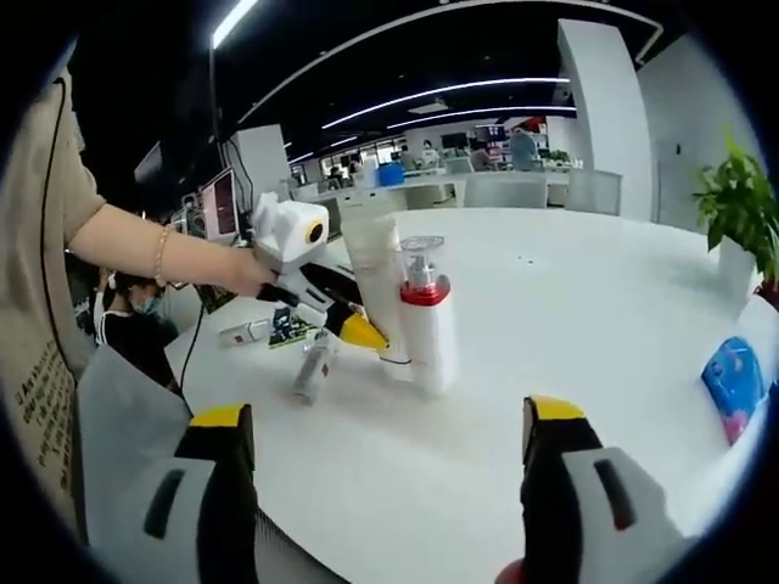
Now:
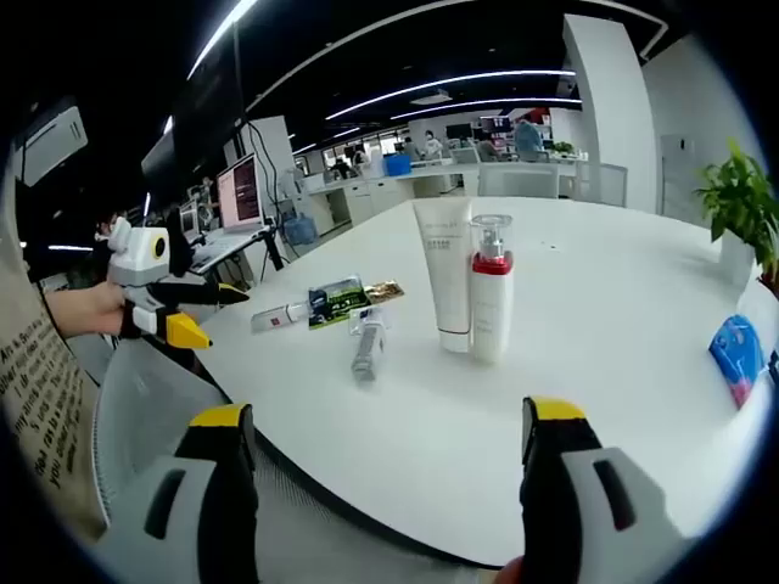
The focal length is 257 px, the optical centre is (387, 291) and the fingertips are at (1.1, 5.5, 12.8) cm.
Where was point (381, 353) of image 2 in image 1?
[324, 378]
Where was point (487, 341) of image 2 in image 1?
[426, 374]
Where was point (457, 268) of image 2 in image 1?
[387, 295]
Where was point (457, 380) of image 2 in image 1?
[401, 412]
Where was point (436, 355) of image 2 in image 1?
[382, 384]
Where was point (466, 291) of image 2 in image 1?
[400, 320]
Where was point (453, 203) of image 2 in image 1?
[381, 227]
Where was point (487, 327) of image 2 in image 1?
[422, 360]
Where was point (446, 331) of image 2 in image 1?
[386, 360]
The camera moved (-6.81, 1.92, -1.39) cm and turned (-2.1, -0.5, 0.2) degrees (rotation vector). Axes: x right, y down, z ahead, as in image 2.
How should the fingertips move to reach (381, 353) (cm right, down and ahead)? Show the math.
Same point in image 1: (324, 378)
Lens distortion: small
With the camera's turn undone = (324, 378) rotated by (2.1, 0.5, -0.2) degrees = (327, 368)
Parallax in x = 327 - 381 = -54 px
Pixels from centre = 327 - 387 = -60 px
Depth = (focal length * move right - pixels from centre * move ahead) / parallax = (257 * (-6.81) - (-60) * (-1.39)) / (-54) = (-1750.17 - 83.4) / (-54) = -1833.57 / (-54) = 34.0 cm
Right of the camera = (x - centre x) * depth / focal length = (381 - 387) * 34.0 / 257 = -0.8 cm
Down from the camera = (y - centre y) * depth / focal length = (353 - 291) * 34.0 / 257 = 8.2 cm
From the fingertips = (right, down, depth) - fingertips = (-0.8, 8.2, 34.0) - (1.1, 5.5, 12.8) = (-1.9, 2.7, 21.2) cm
If I closed now, would that point be between the fingertips? no
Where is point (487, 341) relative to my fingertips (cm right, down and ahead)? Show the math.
Same point in image 1: (426, 374)
Lens distortion: too large to triangulate
Depth by eye: about 26.2 cm
Right of the camera: about 10.9 cm
Down from the camera: about 5.5 cm
From the fingertips = (right, down, depth) - fingertips = (10.9, 5.5, 26.2) - (1.1, 5.5, 12.8) = (9.8, 0.0, 13.4) cm
If I closed now, would that point be between the fingertips? no
